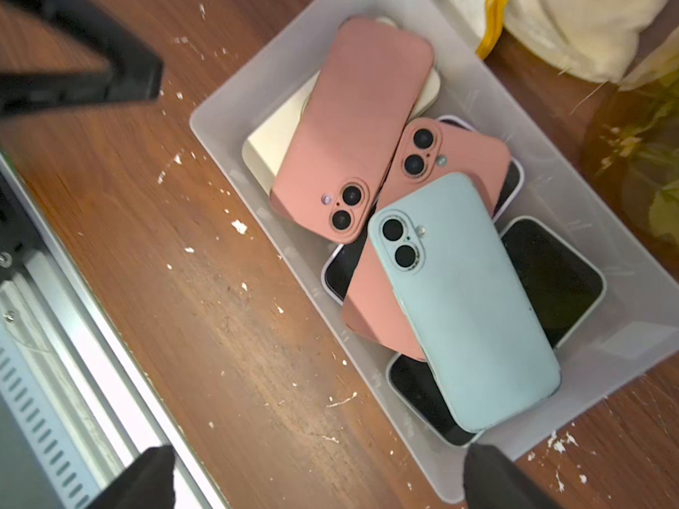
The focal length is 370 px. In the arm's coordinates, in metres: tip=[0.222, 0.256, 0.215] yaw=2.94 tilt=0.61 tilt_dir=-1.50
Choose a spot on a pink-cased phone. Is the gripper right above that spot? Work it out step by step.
Pink-cased phone: at (378, 63)
Spot straight below the gripper: (345, 358)
Error right in the picture ≈ 0.028 m
Error up in the picture ≈ 0.205 m
Picture right, in the arm's axes = (cos(yaw), sin(yaw)) = (cos(2.94), sin(2.94)) = (-0.980, 0.200)
Picture up, in the arm's axes = (-sin(yaw), cos(yaw)) = (-0.200, -0.980)
Move = error right × picture right + error up × picture up = 0.028 × (-0.980, 0.200) + 0.205 × (-0.200, -0.980) = (-0.068, -0.195) m
New position = tip + move = (0.222, 0.256) + (-0.068, -0.195) = (0.154, 0.061) m
Distance to move = √((-0.068)² + (-0.195)²) = 0.207 m
Lined up (within 0.02 m)? 0.207 ≥ 0.02, so no
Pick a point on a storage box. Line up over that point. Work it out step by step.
Storage box: at (648, 318)
Spot straight below the gripper: (345, 358)
Error right in the picture ≈ 0.196 m
Error up in the picture ≈ 0.033 m
Picture right, in the arm's axes = (cos(yaw), sin(yaw)) = (cos(2.94), sin(2.94)) = (-0.980, 0.200)
Picture up, in the arm's axes = (-sin(yaw), cos(yaw)) = (-0.200, -0.980)
Move = error right × picture right + error up × picture up = 0.196 × (-0.980, 0.200) + 0.033 × (-0.200, -0.980) = (-0.199, 0.007) m
New position = tip + move = (0.222, 0.256) + (-0.199, 0.007) = (0.023, 0.263) m
Distance to move = √((-0.199)² + 0.007²) = 0.199 m
Lined up before the move (within 0.02 m)? 0.199 ≥ 0.02, so no
